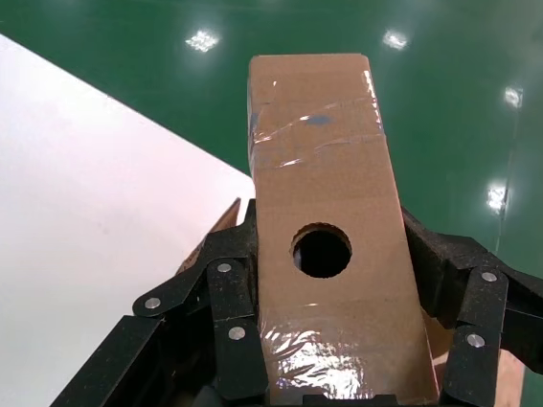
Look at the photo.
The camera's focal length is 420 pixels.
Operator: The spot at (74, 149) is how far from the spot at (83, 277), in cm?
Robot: 19.0cm
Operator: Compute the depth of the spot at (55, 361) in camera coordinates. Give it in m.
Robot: 0.482m
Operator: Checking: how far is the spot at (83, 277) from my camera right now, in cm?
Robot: 52.8cm
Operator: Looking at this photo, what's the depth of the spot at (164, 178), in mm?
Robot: 609mm
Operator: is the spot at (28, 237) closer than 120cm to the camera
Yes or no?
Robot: yes
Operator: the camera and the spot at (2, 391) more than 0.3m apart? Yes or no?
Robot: yes
